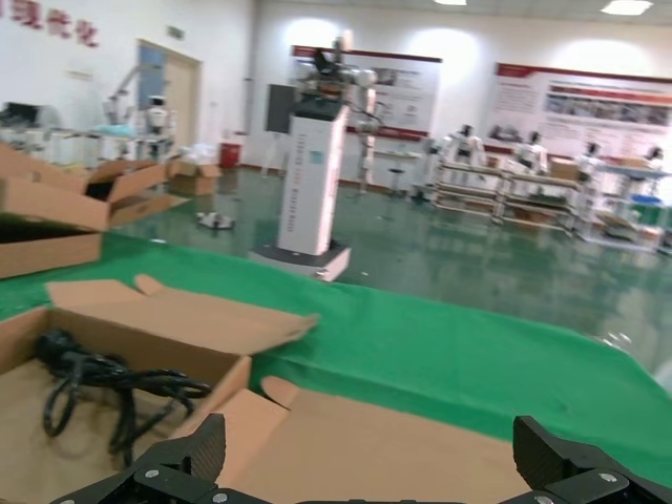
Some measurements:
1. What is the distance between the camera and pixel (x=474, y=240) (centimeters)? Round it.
I'd estimate 493 cm.
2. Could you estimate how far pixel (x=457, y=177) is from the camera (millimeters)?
It's roughly 6346 mm from the lens.
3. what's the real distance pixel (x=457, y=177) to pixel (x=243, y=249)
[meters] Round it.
Approximately 4.01 m.
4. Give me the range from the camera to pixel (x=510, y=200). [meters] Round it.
6.04 m or so.
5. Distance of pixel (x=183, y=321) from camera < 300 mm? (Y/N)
N.
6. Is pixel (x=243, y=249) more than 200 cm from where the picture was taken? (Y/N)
Y.
